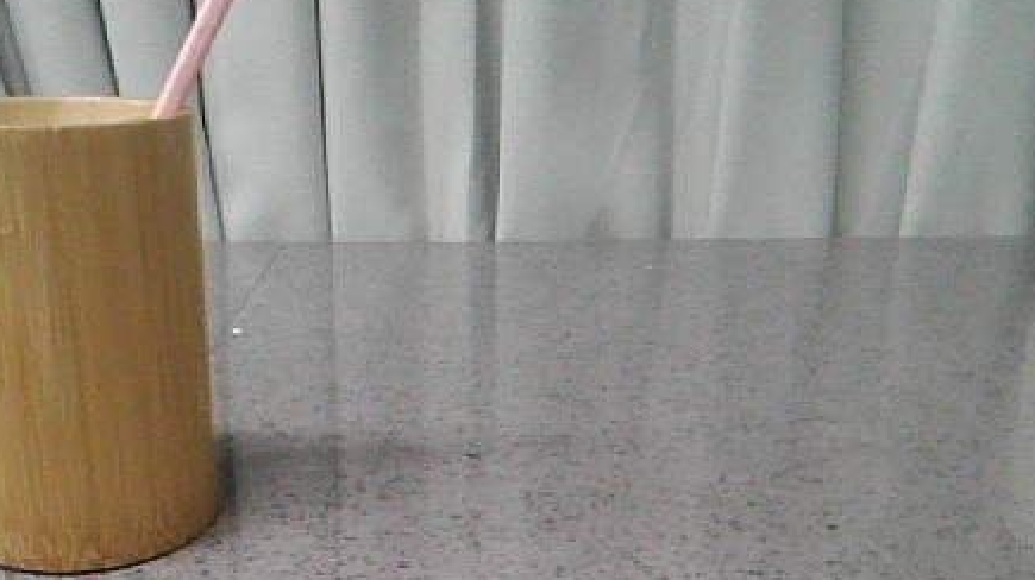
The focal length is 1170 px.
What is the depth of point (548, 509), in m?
0.388
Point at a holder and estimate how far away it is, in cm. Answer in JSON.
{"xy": [67, 331], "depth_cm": 32.2}
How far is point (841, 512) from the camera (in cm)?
38.1
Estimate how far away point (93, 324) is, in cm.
32.3
